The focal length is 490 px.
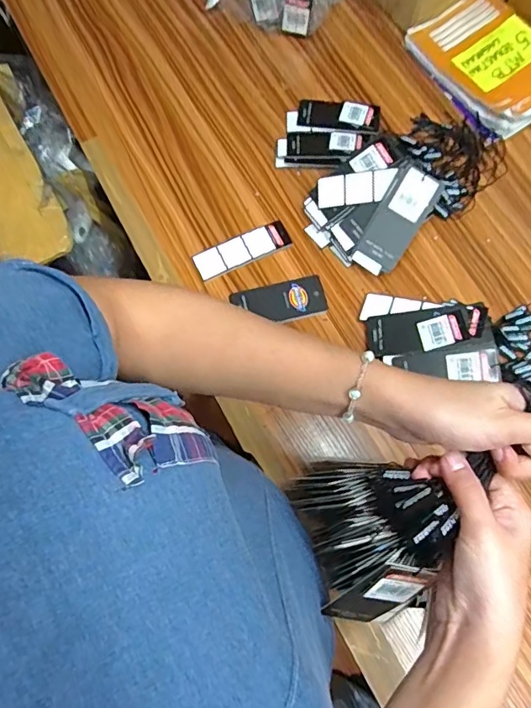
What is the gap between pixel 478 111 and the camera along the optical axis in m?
0.682

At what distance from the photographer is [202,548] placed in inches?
8.54

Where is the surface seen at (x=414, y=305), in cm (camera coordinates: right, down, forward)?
(17.1, -5.2, 56.1)

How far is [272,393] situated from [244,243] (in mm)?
341

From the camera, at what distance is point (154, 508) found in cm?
20.7

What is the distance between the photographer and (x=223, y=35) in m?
0.772

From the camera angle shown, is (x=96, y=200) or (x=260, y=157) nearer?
(x=260, y=157)

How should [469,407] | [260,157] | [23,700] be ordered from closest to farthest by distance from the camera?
[23,700] < [469,407] < [260,157]

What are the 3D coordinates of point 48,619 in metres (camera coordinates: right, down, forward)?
(-0.074, 0.091, 0.161)

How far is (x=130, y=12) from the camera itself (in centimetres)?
78.2

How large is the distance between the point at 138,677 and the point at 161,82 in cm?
75.2

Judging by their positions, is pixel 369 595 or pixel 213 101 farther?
pixel 213 101

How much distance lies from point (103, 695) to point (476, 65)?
2.694ft

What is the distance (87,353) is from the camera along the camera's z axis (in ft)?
0.929

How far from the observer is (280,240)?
2.064 ft

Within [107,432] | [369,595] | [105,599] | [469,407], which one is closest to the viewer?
[105,599]

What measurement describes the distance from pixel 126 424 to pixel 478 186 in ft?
1.989

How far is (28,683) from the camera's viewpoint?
0.479ft

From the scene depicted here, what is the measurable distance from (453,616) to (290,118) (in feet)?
2.063

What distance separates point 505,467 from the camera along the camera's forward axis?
0.963 feet

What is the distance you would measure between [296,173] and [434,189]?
183 mm

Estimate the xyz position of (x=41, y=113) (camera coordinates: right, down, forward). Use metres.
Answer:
(-0.334, -0.354, 0.791)

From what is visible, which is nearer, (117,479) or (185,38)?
(117,479)
